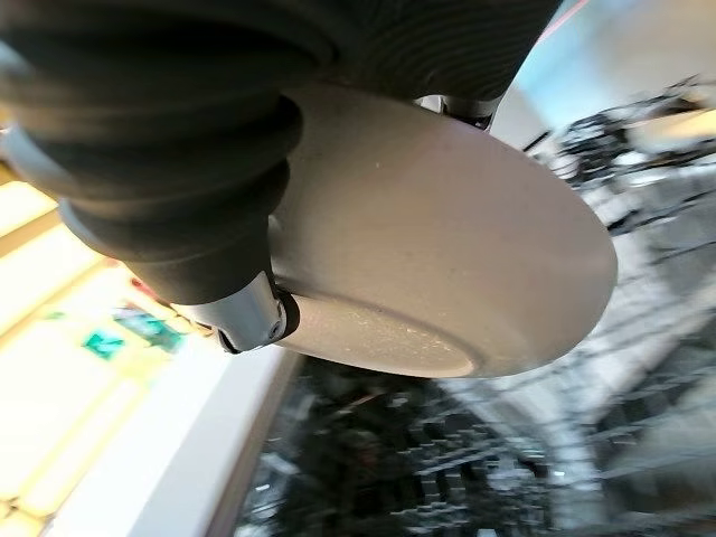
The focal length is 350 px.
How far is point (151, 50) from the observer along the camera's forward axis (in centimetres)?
4.0

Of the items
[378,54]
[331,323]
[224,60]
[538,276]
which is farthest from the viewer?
[331,323]

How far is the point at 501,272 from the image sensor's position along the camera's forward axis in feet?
0.323

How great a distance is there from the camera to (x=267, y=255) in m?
0.084

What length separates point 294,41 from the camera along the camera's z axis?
4.7cm

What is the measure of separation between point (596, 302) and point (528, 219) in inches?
1.77

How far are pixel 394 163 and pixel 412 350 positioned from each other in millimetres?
97

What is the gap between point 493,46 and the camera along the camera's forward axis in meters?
0.073

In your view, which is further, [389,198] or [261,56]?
[389,198]

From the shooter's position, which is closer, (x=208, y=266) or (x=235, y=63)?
(x=235, y=63)

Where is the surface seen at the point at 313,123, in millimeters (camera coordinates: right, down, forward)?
(-6, -37, 80)

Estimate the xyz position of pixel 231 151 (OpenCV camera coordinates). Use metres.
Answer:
(-0.017, -0.020, 0.054)

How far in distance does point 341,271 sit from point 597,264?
3.06 inches

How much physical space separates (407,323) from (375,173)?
4.8 cm

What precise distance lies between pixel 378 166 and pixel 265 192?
31mm

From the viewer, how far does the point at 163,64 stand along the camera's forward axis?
0.133ft

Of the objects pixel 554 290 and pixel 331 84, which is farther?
pixel 554 290

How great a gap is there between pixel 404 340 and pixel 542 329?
0.166 feet

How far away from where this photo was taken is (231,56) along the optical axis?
0.044 meters

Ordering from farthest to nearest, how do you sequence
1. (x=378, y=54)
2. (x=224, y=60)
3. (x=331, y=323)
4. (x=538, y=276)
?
(x=331, y=323)
(x=538, y=276)
(x=378, y=54)
(x=224, y=60)

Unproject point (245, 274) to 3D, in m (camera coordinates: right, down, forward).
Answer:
(-0.023, -0.003, 0.085)

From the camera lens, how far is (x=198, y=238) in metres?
0.064

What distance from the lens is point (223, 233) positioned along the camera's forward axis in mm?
66
